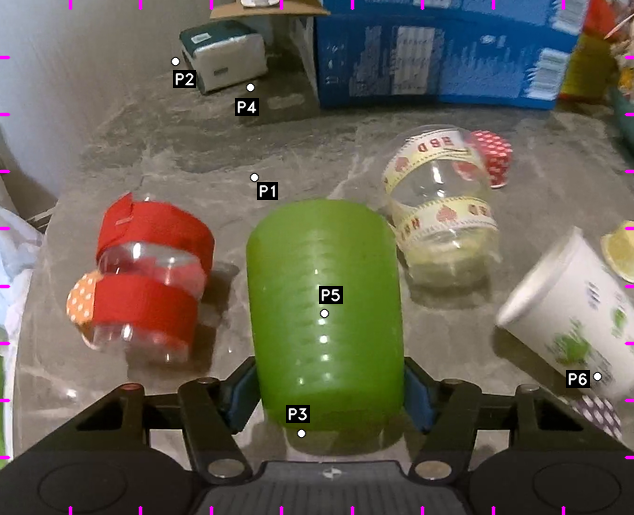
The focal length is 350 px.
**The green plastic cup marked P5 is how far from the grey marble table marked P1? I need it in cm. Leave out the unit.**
18

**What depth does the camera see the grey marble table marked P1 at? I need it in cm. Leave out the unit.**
27

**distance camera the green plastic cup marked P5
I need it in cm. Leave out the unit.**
12

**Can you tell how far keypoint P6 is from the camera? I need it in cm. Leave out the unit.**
12

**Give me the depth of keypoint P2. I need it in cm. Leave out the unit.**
46

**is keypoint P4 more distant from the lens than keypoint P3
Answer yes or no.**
yes

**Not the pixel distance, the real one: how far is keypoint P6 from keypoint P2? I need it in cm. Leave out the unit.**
61

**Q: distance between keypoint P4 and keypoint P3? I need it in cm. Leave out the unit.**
37

